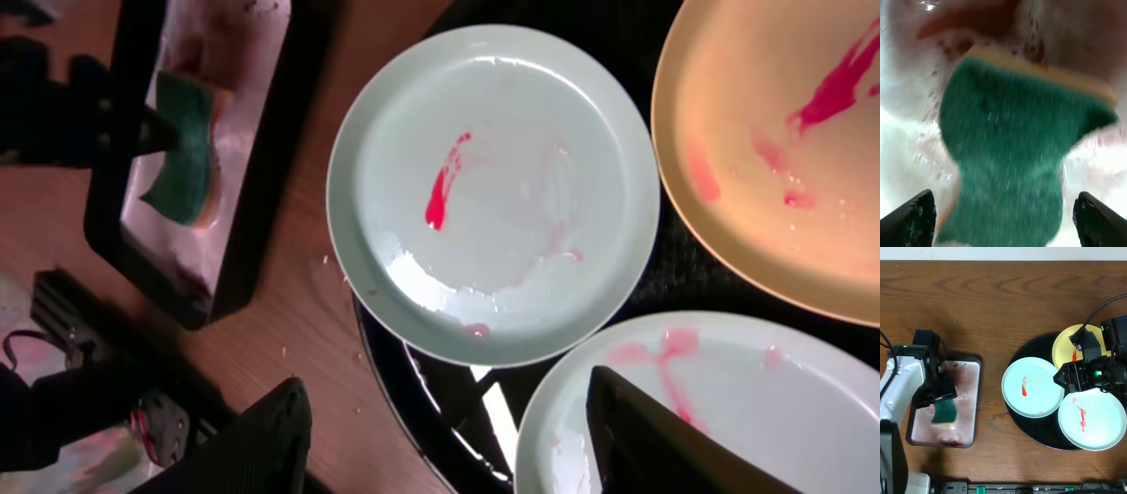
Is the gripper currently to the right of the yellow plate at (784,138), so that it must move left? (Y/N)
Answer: N
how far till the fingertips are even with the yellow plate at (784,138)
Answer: Approximately 13 centimetres.
